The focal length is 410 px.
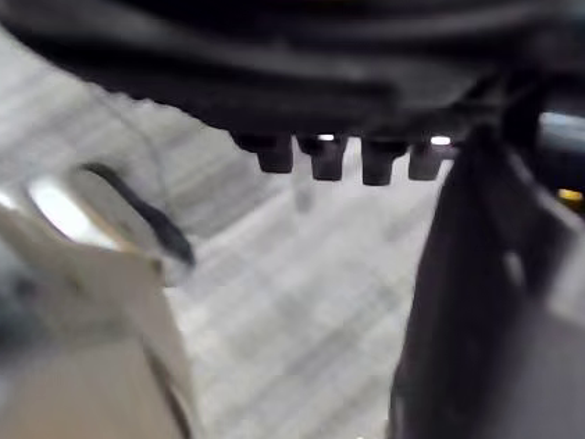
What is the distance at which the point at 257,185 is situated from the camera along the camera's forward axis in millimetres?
635

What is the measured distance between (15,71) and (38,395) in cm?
57.0

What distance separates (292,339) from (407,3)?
677mm

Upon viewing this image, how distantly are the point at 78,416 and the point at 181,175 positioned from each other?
498mm

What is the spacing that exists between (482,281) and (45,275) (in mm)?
168

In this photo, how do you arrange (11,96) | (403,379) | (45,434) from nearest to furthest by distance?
(403,379) → (45,434) → (11,96)

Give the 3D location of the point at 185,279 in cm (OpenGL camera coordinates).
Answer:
(-15.1, -8.7, -64.3)

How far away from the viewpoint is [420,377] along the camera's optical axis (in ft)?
0.217

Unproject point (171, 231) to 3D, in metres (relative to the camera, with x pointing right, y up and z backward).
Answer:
(-0.161, -0.015, -0.603)

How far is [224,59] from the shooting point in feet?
0.175

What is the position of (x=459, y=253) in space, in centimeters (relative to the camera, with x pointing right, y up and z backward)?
(2.4, -0.5, -5.7)

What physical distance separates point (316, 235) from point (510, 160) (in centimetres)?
61.3

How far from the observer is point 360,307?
689 millimetres

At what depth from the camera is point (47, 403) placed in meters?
0.137

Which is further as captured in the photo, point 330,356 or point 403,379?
point 330,356

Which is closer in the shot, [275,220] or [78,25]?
[78,25]

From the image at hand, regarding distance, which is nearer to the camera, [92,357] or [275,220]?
[92,357]

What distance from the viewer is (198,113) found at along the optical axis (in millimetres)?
72

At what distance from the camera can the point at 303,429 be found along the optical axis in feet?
2.335

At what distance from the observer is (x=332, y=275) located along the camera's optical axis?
0.675m

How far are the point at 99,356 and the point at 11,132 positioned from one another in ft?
1.755

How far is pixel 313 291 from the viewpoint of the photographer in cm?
67.5

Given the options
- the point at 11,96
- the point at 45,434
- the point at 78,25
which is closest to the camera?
the point at 78,25
